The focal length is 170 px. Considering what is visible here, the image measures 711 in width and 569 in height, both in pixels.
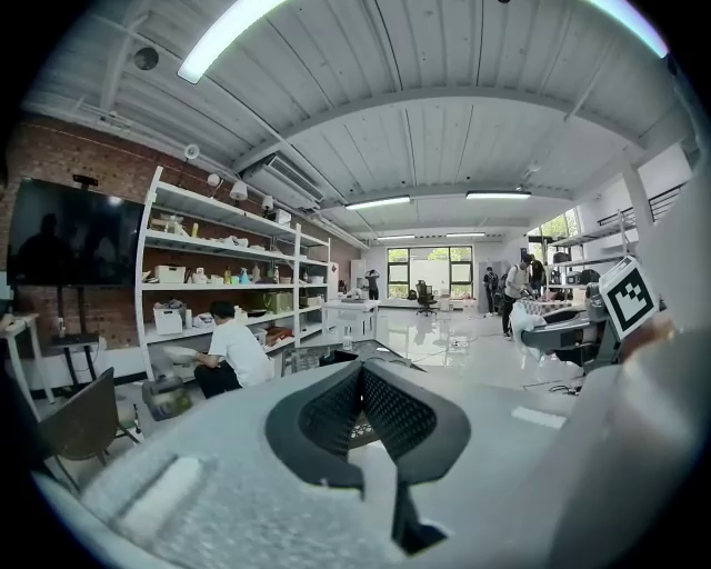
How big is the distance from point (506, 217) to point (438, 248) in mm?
2325

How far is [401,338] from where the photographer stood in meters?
3.080

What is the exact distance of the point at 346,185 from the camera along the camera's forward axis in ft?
9.463

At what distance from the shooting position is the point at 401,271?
568.2cm

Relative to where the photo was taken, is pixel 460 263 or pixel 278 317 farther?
pixel 460 263

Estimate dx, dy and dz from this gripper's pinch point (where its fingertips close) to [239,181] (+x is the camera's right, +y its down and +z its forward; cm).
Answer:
(-138.1, -121.0, 144.2)

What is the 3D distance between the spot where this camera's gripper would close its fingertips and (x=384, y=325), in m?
4.148

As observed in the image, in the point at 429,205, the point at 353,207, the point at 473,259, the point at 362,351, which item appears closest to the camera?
the point at 362,351

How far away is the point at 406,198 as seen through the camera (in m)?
2.600

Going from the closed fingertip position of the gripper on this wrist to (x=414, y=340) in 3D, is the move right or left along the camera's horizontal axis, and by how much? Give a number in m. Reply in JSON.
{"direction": "right", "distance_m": 1.073}

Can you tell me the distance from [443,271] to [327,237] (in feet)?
12.883

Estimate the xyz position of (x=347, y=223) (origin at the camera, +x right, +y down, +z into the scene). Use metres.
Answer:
(-0.302, -1.730, 4.954)

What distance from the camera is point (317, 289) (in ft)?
11.413

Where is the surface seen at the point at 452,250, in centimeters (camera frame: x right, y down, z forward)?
(326.7, -102.5, 523.5)

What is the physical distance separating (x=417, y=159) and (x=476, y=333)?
3406 millimetres

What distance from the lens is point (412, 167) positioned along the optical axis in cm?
224.8

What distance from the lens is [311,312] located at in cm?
347.3

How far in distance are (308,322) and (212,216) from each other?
2.505m

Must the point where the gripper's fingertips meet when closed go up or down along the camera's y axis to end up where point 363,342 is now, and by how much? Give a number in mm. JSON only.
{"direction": "down", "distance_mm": 381}

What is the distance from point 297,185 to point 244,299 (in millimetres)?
1940

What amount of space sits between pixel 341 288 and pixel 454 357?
3293 mm

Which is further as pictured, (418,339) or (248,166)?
(418,339)

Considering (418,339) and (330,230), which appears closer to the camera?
(418,339)

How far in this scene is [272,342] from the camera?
6.678 ft

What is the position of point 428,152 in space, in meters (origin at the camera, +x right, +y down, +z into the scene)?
(0.995, -1.790, 1.905)

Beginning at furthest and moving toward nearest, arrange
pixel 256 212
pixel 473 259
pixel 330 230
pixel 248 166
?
1. pixel 473 259
2. pixel 330 230
3. pixel 256 212
4. pixel 248 166

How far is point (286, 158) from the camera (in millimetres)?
2011
